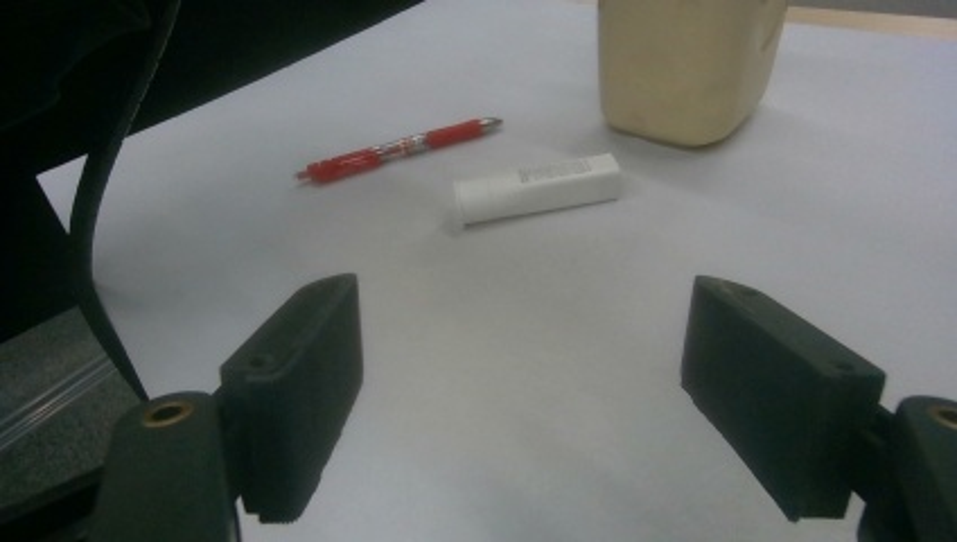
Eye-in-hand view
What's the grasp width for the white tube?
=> Something like 2.3 cm.
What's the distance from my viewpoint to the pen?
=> 33.4 cm from the camera.
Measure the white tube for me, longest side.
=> I make the white tube about 8.6 cm.
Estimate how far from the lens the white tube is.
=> Depth: 25.9 cm.
